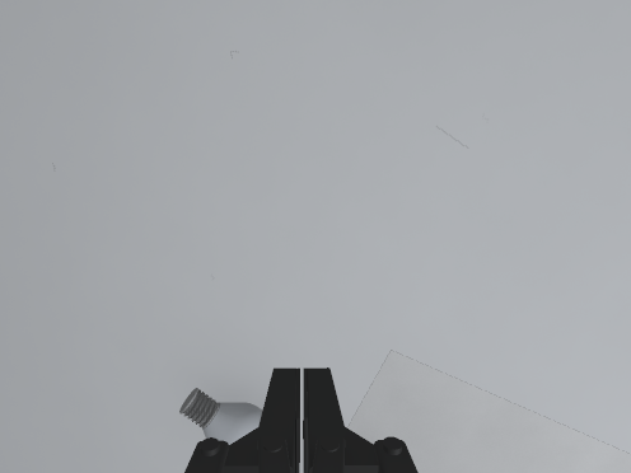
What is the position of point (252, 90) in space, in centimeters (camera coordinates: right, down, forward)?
(-2.8, -6.5, 18.7)

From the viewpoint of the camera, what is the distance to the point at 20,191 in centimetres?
19.2

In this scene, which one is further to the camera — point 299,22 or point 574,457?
point 574,457

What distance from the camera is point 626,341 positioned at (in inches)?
8.77

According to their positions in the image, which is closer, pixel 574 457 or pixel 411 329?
pixel 411 329

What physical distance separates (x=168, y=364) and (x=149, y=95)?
0.131 m

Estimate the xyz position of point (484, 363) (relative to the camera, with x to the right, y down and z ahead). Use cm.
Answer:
(8.9, 6.7, 22.2)

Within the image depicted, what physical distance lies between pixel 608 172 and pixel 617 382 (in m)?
0.115

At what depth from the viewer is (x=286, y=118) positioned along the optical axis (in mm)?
190

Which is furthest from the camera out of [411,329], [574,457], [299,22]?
[574,457]

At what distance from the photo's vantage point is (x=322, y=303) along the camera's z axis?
210mm

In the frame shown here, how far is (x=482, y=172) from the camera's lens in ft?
0.655

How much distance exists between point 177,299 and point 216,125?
0.087 m

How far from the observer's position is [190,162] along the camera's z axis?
193mm

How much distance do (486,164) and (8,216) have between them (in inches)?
8.88

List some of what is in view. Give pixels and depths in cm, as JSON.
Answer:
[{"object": "bulb", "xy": [221, 416], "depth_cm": 19.8}]

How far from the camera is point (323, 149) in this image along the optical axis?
0.194 meters

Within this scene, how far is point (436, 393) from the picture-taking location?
8.82 inches
